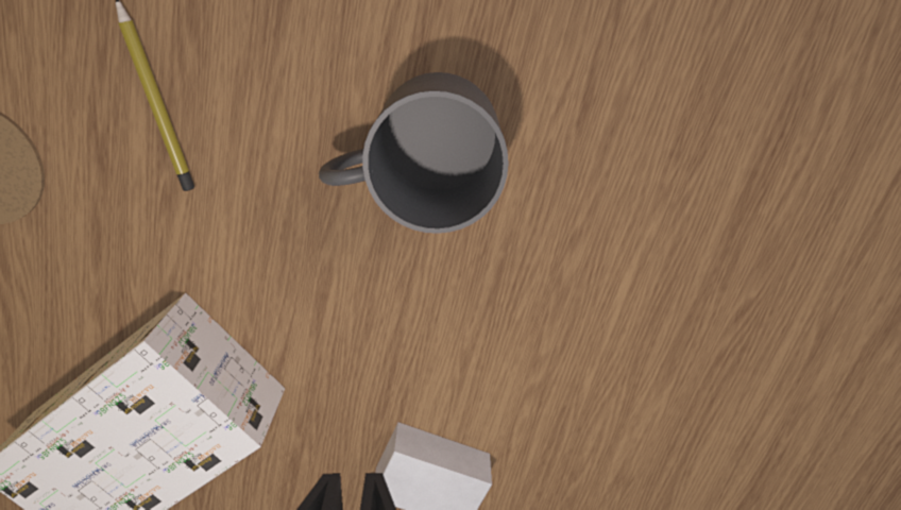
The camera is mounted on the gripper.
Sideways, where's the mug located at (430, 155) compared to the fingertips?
1.2 centimetres to the right, more or less.
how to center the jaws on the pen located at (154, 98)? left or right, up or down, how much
Correction is 18.1 centimetres to the left and 2.2 centimetres up.
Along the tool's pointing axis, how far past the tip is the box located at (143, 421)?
I'd say 29.7 centimetres.
